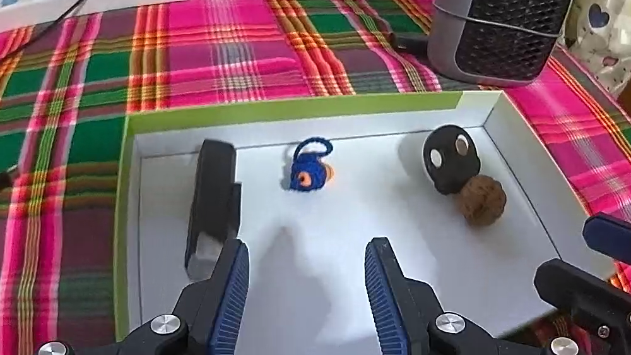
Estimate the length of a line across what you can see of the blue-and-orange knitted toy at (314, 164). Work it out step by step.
Physical span ≈ 2.0 cm
Edges: (291, 162), (329, 166)
Span in the image = sqrt((329 - 291)^2 + (166 - 162)^2) = 38 px
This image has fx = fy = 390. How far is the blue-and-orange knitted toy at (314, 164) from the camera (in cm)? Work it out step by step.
Distance from the camera = focal length * physical span / span in the image = 390 * 2.0 / 38 = 20.5 cm
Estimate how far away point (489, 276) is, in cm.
18.5
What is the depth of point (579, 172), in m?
0.252
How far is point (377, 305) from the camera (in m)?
0.101
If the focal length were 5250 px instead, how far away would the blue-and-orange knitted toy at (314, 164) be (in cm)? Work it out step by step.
Distance from the camera = focal length * physical span / span in the image = 5250 * 2.0 / 38 = 276.3 cm
